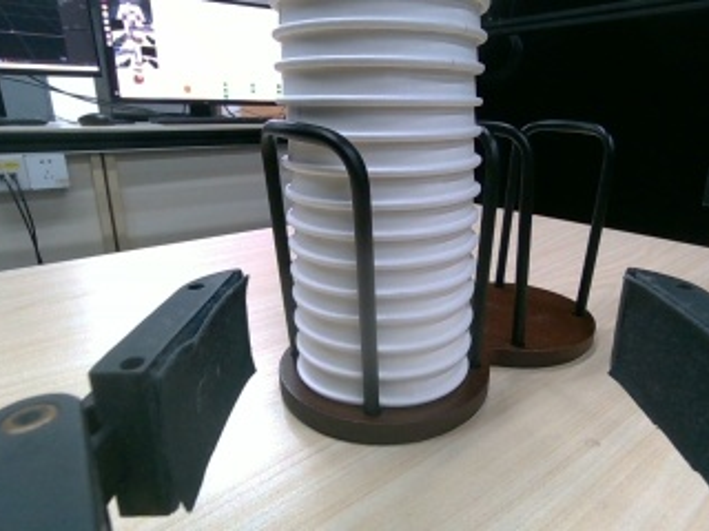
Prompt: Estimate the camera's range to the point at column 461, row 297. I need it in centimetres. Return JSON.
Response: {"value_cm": 21.0}

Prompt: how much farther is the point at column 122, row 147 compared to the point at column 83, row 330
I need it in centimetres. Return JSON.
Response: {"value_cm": 88.2}

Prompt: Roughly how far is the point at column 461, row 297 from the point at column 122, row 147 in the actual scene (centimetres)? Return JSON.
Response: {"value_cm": 119.5}

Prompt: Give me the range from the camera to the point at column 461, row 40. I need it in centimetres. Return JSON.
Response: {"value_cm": 17.6}

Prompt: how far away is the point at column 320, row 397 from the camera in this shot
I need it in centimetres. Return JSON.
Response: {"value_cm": 22.1}

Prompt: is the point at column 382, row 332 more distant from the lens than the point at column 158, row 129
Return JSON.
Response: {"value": false}

